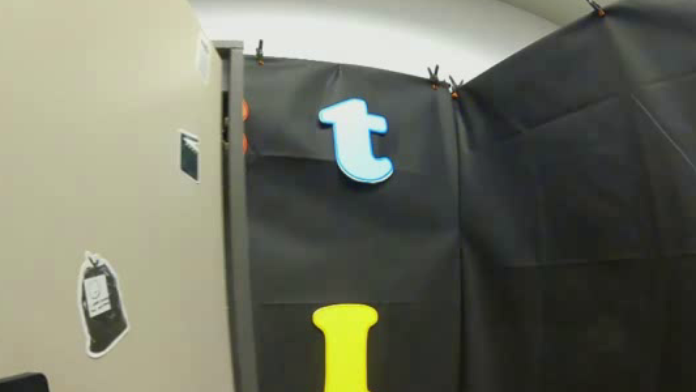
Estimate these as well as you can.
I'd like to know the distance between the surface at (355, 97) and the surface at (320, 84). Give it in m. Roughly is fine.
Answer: 0.10 m.
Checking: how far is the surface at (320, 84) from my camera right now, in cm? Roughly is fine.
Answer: 116 cm.
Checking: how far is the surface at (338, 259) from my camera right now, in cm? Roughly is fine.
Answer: 101 cm.
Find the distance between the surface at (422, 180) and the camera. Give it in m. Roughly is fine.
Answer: 1.16 m.
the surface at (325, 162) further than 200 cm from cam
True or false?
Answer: False.
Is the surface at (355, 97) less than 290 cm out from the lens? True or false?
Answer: True.
